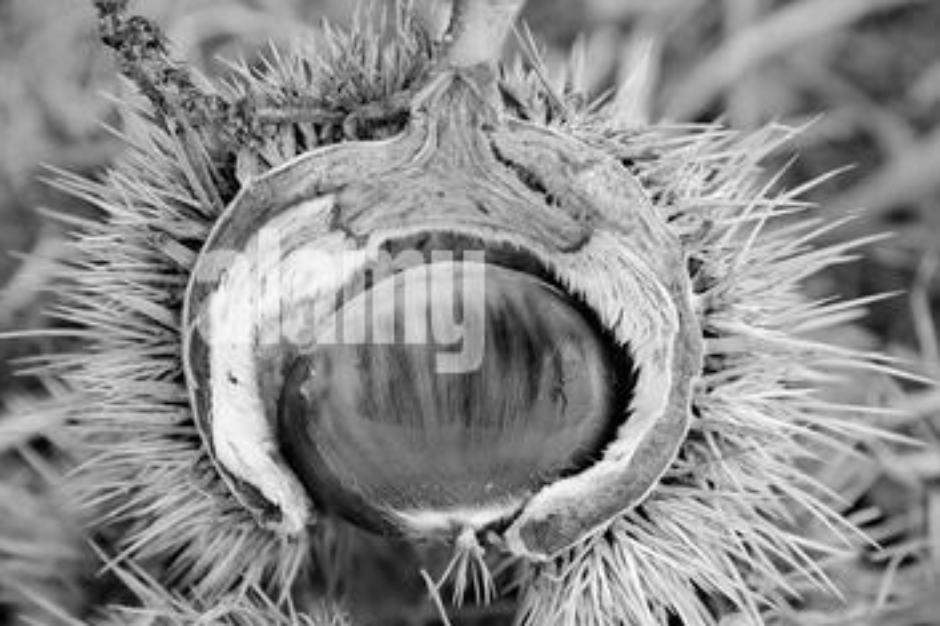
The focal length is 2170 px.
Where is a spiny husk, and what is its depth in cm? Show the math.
Pixel: (568, 600)
Endpoints: (49, 368), (880, 432)
Span in the image = sqrt((880 - 49)^2 + (432 - 368)^2) = 833 px
True span: about 6.3 cm
Distance = focal length * true span / span in the image = 2170 * 6.3 / 833 = 16.4 cm
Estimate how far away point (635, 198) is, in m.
0.155
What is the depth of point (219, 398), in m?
0.159
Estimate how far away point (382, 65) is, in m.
0.158
